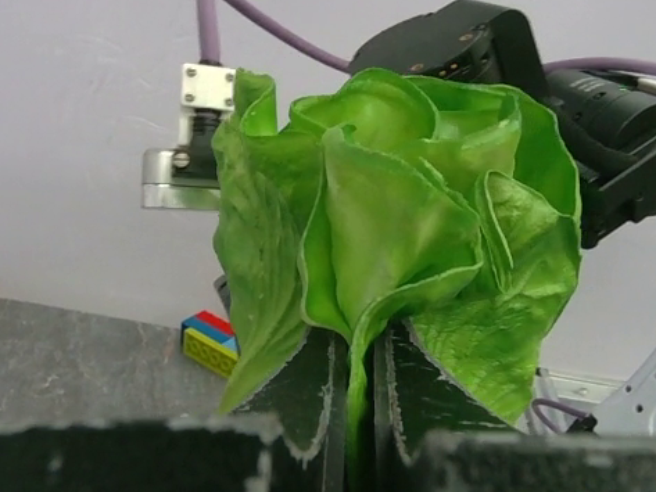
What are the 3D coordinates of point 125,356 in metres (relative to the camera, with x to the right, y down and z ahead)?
(-0.229, 0.126, 0.703)

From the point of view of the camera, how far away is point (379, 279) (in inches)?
4.38

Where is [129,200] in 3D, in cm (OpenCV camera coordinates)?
(-24.0, -5.6, 74.9)

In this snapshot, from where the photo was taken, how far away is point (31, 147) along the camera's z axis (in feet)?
2.412

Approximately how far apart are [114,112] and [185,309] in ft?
0.859

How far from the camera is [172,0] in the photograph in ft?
2.124

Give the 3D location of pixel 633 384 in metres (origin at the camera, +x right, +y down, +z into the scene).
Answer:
(0.236, 0.107, 0.447)

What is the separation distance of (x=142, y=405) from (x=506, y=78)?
53.5cm

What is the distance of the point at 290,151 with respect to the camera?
124 mm

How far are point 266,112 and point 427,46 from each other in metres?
0.104

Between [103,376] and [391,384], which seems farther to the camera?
[103,376]

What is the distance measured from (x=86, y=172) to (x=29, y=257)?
148mm

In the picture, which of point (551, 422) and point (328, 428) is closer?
point (328, 428)

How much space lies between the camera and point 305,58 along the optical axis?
0.654 m

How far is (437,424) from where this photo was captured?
0.243 ft

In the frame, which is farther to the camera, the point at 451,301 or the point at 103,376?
the point at 103,376

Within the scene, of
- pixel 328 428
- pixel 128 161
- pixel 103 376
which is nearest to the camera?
pixel 328 428

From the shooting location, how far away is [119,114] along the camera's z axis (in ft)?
2.317

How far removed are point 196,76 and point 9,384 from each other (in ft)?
1.787

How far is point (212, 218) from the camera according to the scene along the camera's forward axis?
2.446 ft

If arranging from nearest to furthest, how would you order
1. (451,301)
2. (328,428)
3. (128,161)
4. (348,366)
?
1. (328,428)
2. (348,366)
3. (451,301)
4. (128,161)

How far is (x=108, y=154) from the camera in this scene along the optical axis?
2.389ft

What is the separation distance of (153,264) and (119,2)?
311mm
